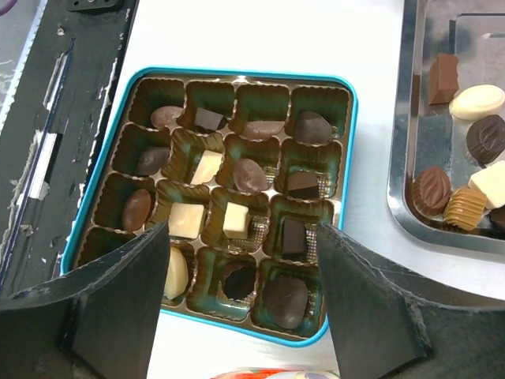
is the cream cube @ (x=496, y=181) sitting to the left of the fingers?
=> No
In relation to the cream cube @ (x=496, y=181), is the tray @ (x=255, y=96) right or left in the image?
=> Left
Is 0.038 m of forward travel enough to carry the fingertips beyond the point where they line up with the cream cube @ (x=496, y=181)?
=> No
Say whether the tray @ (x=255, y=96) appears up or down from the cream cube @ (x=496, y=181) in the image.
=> Up
